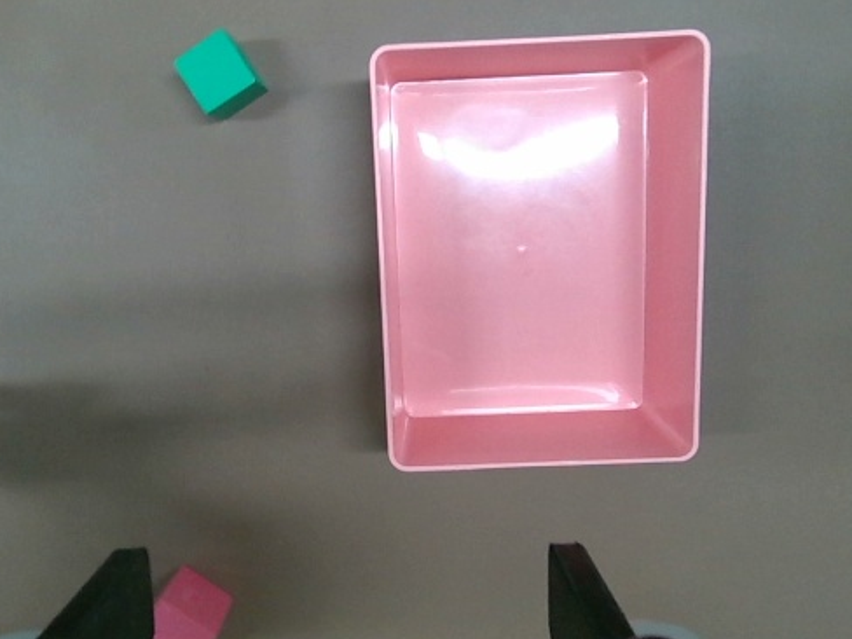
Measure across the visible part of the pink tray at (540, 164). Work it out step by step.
Real size ≈ 32.2 cm
Edge pixels: (538, 39), (555, 463)
Apparent size = √((555 − 538)² + (463 − 39)²) = 424 px
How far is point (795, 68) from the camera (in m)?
0.564
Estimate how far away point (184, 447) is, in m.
0.640
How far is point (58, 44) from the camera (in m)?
0.579
